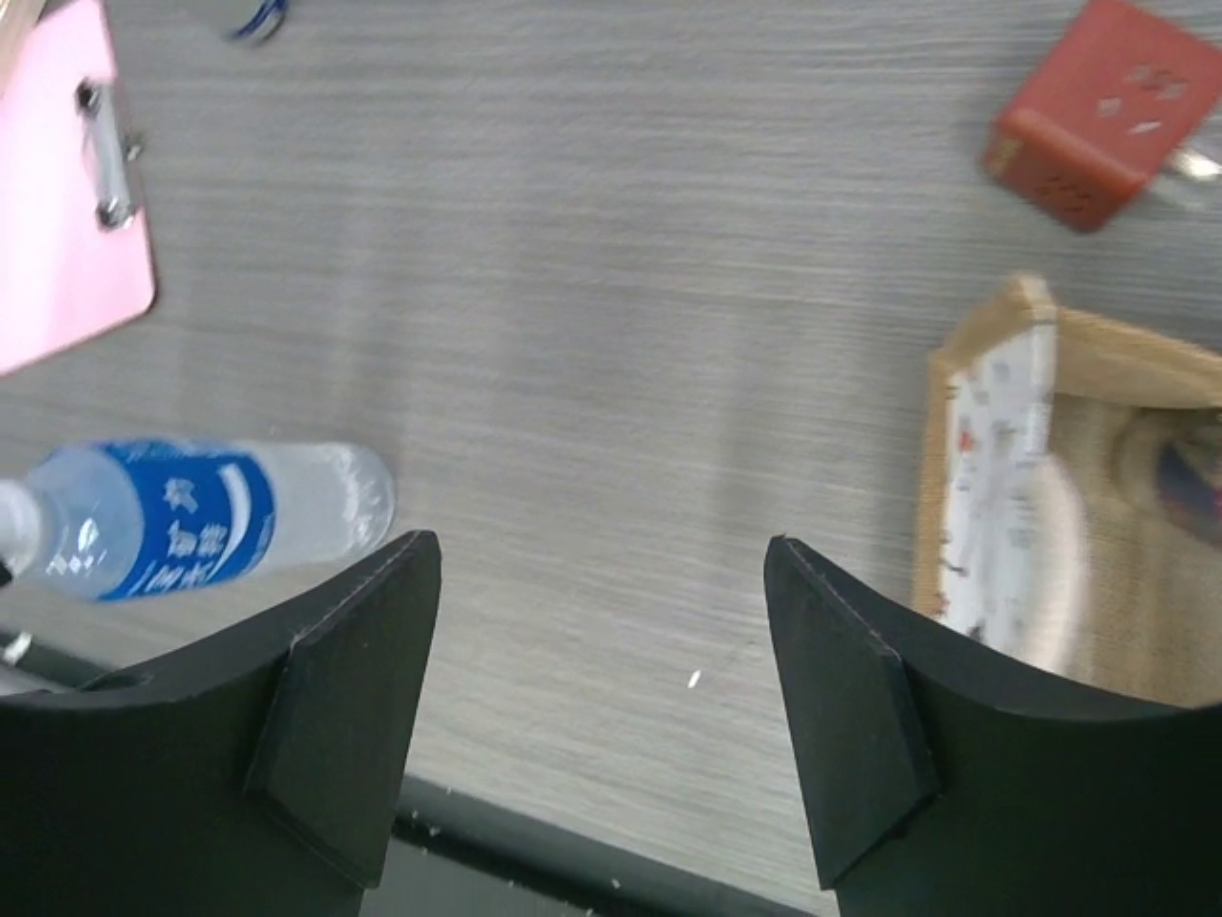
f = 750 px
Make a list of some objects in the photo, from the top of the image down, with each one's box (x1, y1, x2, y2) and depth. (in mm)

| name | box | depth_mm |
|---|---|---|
| pink clipboard | [0, 0, 155, 374] | 490 |
| red box | [983, 0, 1222, 231] | 259 |
| plastic water bottle | [0, 439, 395, 602] | 261 |

